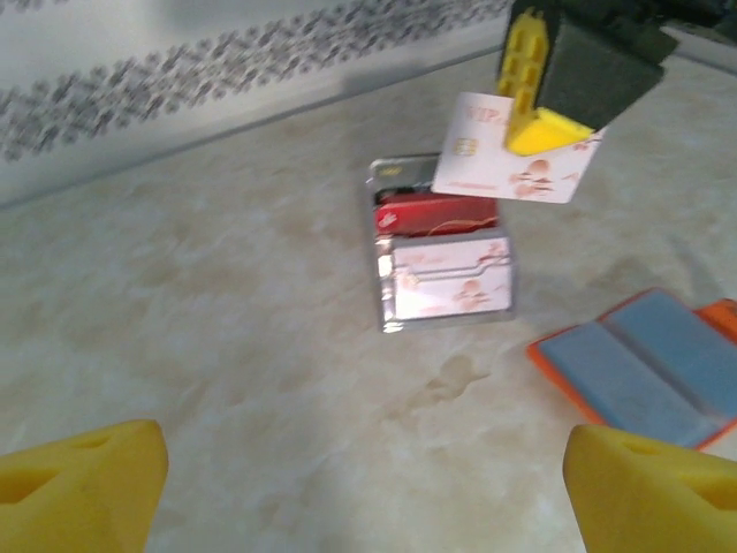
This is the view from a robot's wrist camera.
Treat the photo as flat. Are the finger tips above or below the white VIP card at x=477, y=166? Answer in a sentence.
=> In the photo, the finger tips are below the white VIP card at x=477, y=166.
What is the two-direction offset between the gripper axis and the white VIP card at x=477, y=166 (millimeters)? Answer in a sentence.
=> Translate 60 millimeters right and 21 millimeters up.
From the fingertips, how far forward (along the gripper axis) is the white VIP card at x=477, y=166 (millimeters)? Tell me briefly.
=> Around 175 millimeters forward.
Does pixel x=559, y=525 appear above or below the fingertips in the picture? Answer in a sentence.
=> In the picture, pixel x=559, y=525 is below the fingertips.
